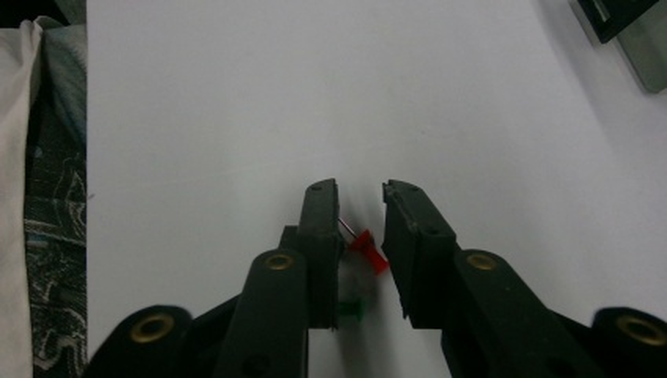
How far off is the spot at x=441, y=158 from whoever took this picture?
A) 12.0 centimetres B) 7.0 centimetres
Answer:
A) 12.0 centimetres
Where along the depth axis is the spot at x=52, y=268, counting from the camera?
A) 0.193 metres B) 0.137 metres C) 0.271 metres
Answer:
B) 0.137 metres
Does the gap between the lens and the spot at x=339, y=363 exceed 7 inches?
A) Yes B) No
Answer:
B) No
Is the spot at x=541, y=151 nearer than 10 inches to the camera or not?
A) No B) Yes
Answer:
B) Yes
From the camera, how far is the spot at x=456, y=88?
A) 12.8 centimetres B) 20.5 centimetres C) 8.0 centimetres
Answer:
A) 12.8 centimetres
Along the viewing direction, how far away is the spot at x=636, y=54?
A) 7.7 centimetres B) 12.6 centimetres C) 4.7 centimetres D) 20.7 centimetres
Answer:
B) 12.6 centimetres
